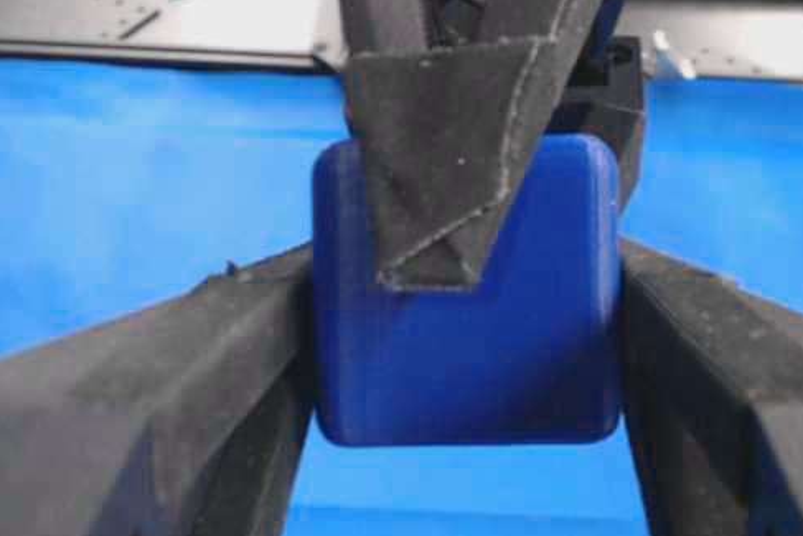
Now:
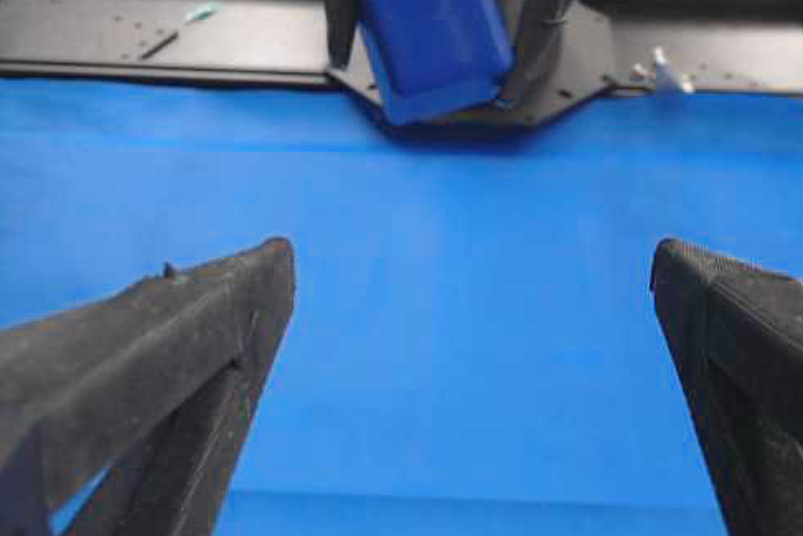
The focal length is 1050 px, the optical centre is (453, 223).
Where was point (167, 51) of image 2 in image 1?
[149, 31]
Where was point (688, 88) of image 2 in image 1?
[689, 73]
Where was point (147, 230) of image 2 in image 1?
[125, 220]
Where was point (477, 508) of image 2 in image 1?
[466, 519]
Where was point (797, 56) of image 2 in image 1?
[801, 40]
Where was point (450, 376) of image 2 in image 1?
hidden
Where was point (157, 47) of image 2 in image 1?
[138, 25]
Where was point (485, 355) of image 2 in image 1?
hidden
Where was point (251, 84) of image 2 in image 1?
[235, 66]
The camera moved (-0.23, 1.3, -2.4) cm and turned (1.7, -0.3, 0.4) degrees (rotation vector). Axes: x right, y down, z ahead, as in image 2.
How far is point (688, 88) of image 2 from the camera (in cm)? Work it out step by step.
In image 1: (689, 73)
Lens distortion: small
Without the rotation = (689, 73) rotated by (-1.7, 0.3, -0.4) degrees = (693, 103)
Shift in y = 103 − 88 = 15 px
Pixels from centre = 103 − 223 = -120 px
Depth = (focal length × move down − pixels from centre × move ahead) / shift = (1050 × 1.3 − (-120) × (-2.4)) / 15 = (1365 − 288) / 15 = 1077 / 15 = 71.8 cm
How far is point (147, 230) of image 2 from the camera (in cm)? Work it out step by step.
In image 1: (125, 220)
Lens distortion: small
Without the rotation = (125, 220) rotated by (-1.7, 0.3, -0.4) degrees = (131, 253)
Shift in y = 253 − 230 = 23 px
Pixels from centre = 253 − 223 = 30 px
Depth = (focal length × move down − pixels from centre × move ahead) / shift = (1050 × 1.3 − 30 × (-2.4)) / 23 = (1365 − (-72)) / 23 = 1437 / 23 = 62.5 cm
